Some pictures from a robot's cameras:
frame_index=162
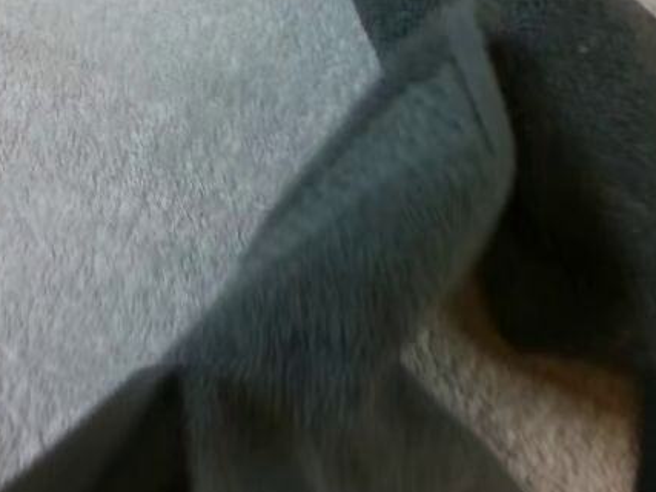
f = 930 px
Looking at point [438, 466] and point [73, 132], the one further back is point [73, 132].
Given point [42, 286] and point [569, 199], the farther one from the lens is point [42, 286].
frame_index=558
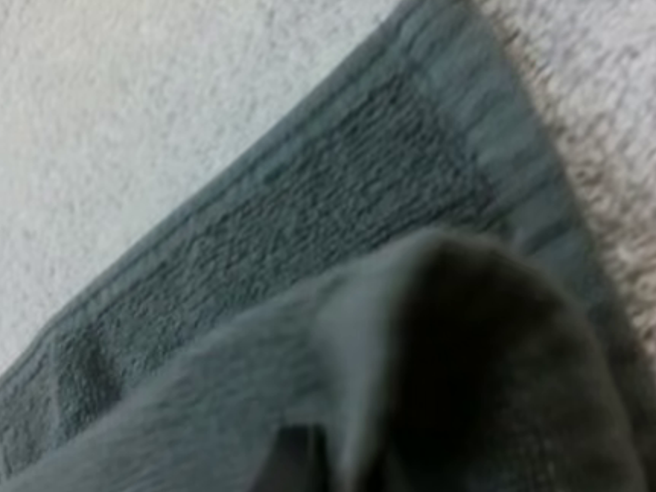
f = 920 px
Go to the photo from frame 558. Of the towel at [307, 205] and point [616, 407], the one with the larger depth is the towel at [307, 205].
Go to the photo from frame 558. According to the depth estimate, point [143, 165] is 21.6 cm from the camera.
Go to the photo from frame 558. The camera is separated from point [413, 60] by 13.6 cm.
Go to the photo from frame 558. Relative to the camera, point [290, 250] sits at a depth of 14.6 cm.
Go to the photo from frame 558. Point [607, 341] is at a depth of 10.8 cm.
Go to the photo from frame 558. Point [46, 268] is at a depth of 25.1 cm.
